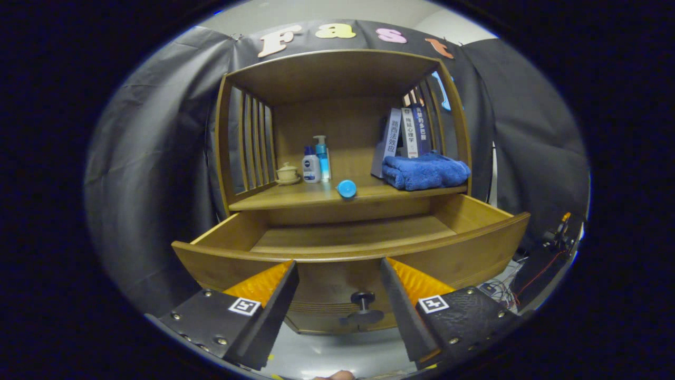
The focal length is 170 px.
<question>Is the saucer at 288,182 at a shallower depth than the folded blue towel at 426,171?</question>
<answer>no</answer>
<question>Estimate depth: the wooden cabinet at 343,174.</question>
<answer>25.8 in</answer>
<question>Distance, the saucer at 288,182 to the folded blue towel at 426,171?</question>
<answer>16.9 in</answer>
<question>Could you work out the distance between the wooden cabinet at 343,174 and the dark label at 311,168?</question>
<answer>5.9 in</answer>
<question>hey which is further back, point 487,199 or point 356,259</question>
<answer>point 487,199</answer>
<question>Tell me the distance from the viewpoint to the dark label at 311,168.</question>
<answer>21.6 in</answer>
